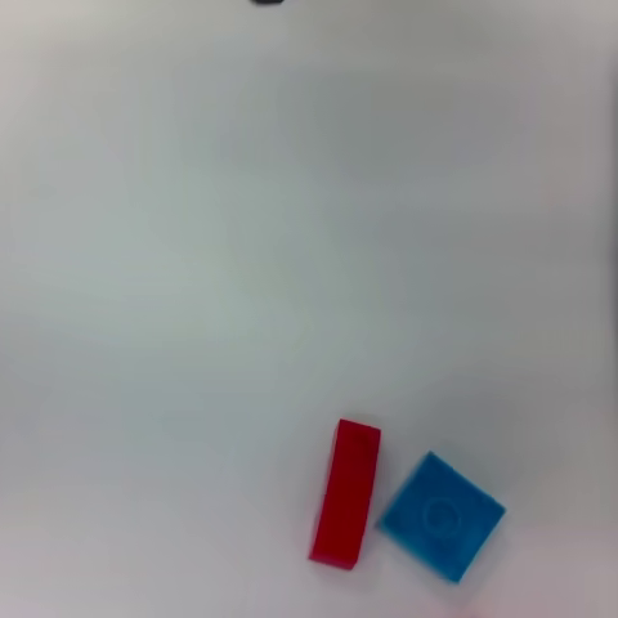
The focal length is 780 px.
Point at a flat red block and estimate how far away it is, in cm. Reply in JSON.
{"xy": [346, 492], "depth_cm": 27.8}
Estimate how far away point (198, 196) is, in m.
0.319
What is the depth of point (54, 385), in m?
0.294
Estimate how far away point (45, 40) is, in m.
0.343
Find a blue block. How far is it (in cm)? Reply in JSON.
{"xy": [440, 516], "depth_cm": 27.7}
